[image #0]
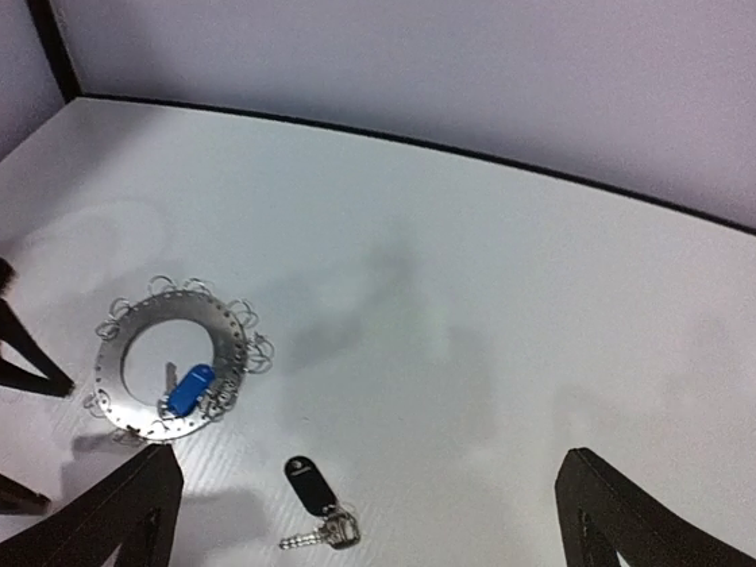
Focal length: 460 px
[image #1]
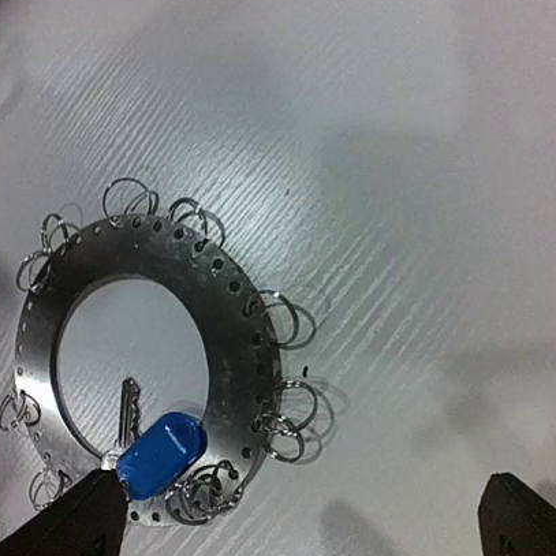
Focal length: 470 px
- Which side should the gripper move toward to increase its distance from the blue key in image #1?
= right
